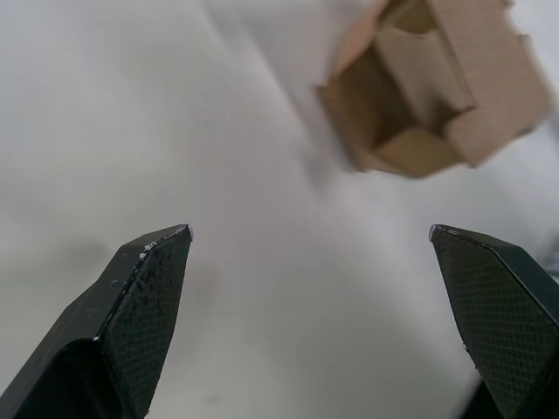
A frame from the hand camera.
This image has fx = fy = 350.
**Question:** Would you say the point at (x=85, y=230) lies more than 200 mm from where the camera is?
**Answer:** nope

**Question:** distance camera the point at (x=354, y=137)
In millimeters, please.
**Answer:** around 186 mm

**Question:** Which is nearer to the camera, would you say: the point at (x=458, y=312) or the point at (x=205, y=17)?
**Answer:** the point at (x=458, y=312)

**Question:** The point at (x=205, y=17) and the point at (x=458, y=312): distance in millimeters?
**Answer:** around 154 mm

